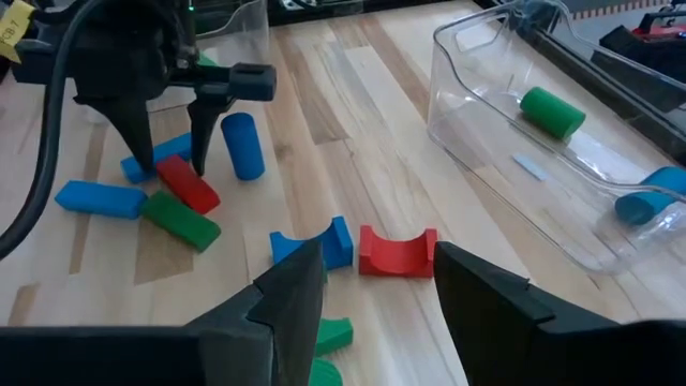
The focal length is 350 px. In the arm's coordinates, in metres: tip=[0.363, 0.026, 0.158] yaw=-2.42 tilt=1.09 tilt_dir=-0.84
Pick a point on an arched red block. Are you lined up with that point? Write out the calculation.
Arched red block: at (399, 254)
Spot straight below the gripper: (373, 385)
Offset right in the image ~ 0.024 m
Offset up in the image ~ 0.092 m
Image right, in the arm's axes = (cos(yaw), sin(yaw)) = (cos(-2.42), sin(-2.42)) = (-0.751, -0.661)
Image up, in the arm's axes = (-sin(yaw), cos(yaw)) = (0.661, -0.751)
Move = offset right * image right + offset up * image up = 0.024 * (-0.751, -0.661) + 0.092 * (0.661, -0.751) = (0.043, -0.085) m
New position = tip + move = (0.363, 0.026) + (0.043, -0.085) = (0.406, -0.059) m
Length of the move = sqrt(0.043**2 + (-0.085)**2) = 0.095 m
Lined up (within 0.02 m)? 0.095 >= 0.02, so no
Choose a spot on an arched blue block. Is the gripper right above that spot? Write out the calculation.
Arched blue block: at (338, 248)
Spot straight below the gripper: (373, 385)
Offset right in the image ~ -0.025 m
Offset up in the image ~ 0.093 m
Image right, in the arm's axes = (cos(yaw), sin(yaw)) = (cos(-2.42), sin(-2.42)) = (-0.751, -0.661)
Image up, in the arm's axes = (-sin(yaw), cos(yaw)) = (0.661, -0.751)
Move = offset right * image right + offset up * image up = -0.025 * (-0.751, -0.661) + 0.093 * (0.661, -0.751) = (0.080, -0.053) m
New position = tip + move = (0.363, 0.026) + (0.080, -0.053) = (0.443, -0.027) m
Length of the move = sqrt(0.080**2 + (-0.053)**2) = 0.096 m
Lined up (within 0.02 m)? 0.096 >= 0.02, so no
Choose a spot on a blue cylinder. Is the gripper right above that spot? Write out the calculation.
Blue cylinder: at (243, 145)
Spot straight below the gripper: (373, 385)
Offset right in the image ~ -0.111 m
Offset up in the image ~ 0.183 m
Image right, in the arm's axes = (cos(yaw), sin(yaw)) = (cos(-2.42), sin(-2.42)) = (-0.751, -0.661)
Image up, in the arm's axes = (-sin(yaw), cos(yaw)) = (0.661, -0.751)
Move = offset right * image right + offset up * image up = -0.111 * (-0.751, -0.661) + 0.183 * (0.661, -0.751) = (0.204, -0.064) m
New position = tip + move = (0.363, 0.026) + (0.204, -0.064) = (0.567, -0.038) m
Length of the move = sqrt(0.204**2 + (-0.064)**2) = 0.214 m
Lined up (within 0.02 m)? 0.214 >= 0.02, so no
